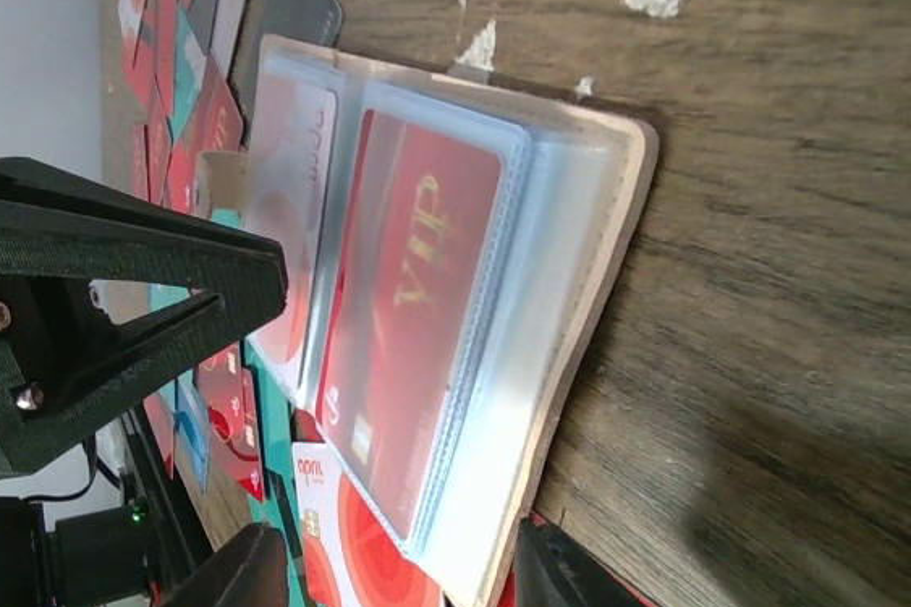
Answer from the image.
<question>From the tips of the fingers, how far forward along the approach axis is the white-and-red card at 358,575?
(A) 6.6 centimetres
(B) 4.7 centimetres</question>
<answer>A</answer>
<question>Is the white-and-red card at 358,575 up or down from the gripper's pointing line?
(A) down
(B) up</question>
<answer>A</answer>
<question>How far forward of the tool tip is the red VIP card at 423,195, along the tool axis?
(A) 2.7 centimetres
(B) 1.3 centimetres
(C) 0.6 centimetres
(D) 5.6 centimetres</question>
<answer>D</answer>
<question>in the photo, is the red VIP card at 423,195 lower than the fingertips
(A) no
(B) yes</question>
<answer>A</answer>
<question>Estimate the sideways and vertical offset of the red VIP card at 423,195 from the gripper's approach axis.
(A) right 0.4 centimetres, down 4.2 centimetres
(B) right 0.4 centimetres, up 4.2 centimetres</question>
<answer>B</answer>
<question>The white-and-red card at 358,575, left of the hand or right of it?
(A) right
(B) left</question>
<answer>B</answer>
